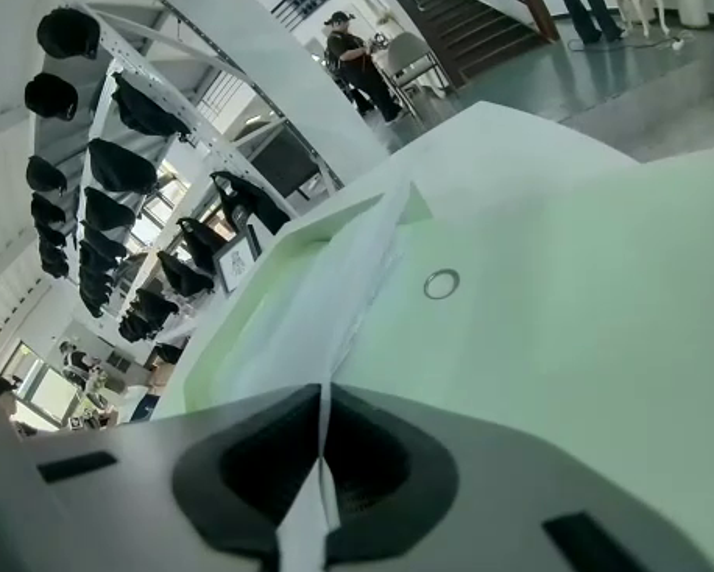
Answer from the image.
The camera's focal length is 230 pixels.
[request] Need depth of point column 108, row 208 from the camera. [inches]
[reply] Estimated at 21.5 inches.
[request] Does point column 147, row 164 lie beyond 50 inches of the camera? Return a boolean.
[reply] False
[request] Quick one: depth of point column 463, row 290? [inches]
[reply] About 6.4 inches from the camera.
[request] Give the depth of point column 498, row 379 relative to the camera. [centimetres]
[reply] 11.9 centimetres or so.
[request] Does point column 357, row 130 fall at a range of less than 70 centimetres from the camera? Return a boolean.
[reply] False
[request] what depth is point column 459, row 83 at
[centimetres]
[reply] Roughly 188.9 centimetres from the viewpoint.
